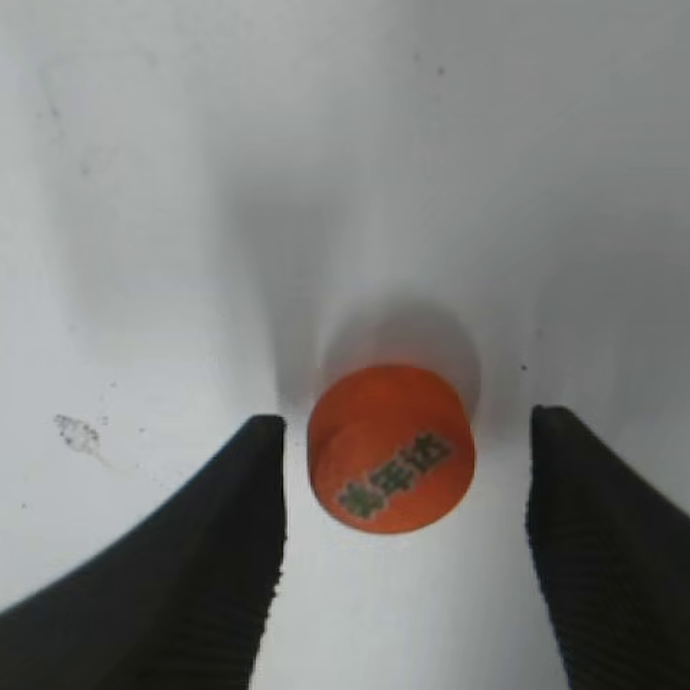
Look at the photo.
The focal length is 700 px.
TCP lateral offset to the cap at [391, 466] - left by 3 millimeters
